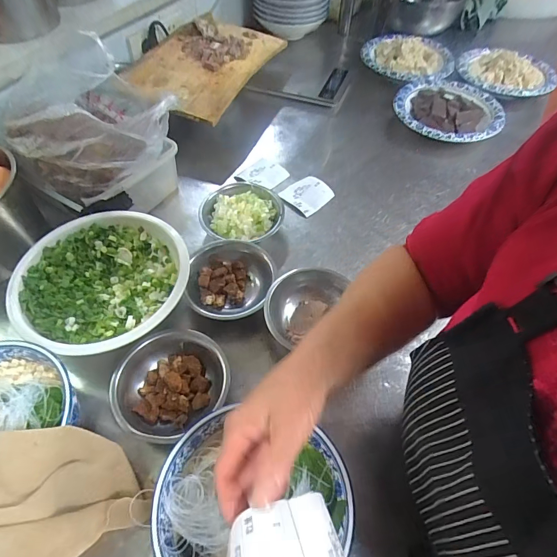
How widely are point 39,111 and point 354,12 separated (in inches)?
34.77

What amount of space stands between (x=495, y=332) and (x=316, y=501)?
0.164 meters

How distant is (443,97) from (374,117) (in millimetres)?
141

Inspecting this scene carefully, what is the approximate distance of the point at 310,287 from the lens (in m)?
0.523

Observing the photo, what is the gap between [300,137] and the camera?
0.779m

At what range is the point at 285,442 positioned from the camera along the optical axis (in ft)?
0.835

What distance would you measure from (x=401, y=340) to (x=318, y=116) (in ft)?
1.991

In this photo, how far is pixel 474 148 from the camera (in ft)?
2.498

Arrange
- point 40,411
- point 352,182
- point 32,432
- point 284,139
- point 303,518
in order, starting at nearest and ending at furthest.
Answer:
1. point 303,518
2. point 32,432
3. point 40,411
4. point 352,182
5. point 284,139

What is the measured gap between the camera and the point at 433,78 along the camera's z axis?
85.2cm

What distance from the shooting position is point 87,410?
43.9 centimetres

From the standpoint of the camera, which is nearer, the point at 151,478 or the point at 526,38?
the point at 151,478

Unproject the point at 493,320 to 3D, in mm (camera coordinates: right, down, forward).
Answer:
(131, 26, 229)

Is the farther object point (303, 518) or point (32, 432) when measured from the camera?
point (32, 432)

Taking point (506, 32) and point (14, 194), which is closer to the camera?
point (14, 194)

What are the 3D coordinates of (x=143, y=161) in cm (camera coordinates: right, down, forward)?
(-20.8, -18.0, 58.0)

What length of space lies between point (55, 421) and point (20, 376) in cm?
7.1

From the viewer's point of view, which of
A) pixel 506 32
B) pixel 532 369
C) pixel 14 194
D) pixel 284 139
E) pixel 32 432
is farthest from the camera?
pixel 506 32

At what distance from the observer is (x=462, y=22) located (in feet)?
3.397

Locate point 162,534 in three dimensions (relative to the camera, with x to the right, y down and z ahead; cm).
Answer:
(-9.7, 21.5, 31.6)

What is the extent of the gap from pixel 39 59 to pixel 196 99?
253 millimetres

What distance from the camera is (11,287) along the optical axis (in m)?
0.467

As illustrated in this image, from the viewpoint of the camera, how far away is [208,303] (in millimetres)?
523
